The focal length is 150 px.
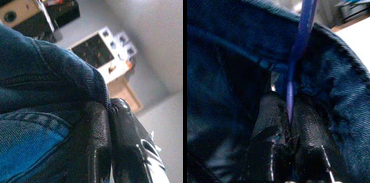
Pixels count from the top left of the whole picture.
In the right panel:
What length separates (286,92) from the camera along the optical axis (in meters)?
0.08

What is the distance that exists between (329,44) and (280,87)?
3.9 centimetres

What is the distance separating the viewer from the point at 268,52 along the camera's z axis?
0.08 m

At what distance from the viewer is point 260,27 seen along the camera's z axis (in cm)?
7.4

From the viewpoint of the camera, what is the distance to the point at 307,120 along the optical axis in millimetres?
65

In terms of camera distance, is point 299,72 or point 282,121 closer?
point 282,121

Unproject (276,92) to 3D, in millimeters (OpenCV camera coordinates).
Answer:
(-1, 1, 87)

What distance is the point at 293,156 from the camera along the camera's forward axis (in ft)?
0.20

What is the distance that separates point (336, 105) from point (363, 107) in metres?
0.01

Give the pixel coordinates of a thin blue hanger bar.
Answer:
(300, 46)

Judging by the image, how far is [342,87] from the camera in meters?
0.08

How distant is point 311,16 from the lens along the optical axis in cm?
6.0

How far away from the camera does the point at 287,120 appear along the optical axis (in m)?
0.07

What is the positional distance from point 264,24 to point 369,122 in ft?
0.22

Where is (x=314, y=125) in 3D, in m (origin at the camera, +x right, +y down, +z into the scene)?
(0.014, 0.014, 0.062)

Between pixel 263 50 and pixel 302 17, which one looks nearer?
pixel 302 17
